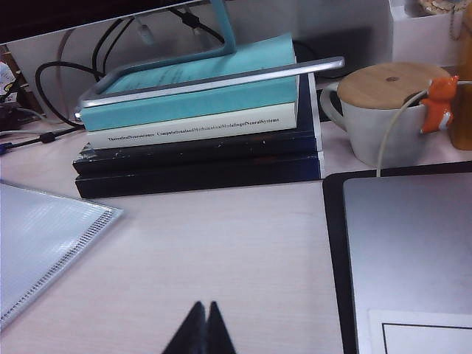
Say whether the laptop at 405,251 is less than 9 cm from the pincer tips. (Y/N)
N

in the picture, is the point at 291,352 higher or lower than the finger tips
lower

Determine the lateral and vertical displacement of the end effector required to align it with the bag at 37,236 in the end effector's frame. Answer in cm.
left: 21.8 cm, down: 16.8 cm

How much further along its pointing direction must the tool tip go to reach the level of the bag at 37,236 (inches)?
around 8.4 in

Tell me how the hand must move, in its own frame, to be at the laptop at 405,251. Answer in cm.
right: 11.9 cm, down: 8.2 cm, forward: 10.8 cm

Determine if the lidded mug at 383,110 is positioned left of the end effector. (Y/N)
N

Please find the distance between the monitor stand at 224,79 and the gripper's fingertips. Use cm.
around 30.9 cm

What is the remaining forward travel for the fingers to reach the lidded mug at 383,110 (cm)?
around 22.5 cm

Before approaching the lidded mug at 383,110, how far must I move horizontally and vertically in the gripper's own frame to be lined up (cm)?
right: 13.2 cm, down: 2.5 cm

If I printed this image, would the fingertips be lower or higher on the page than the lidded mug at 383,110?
lower

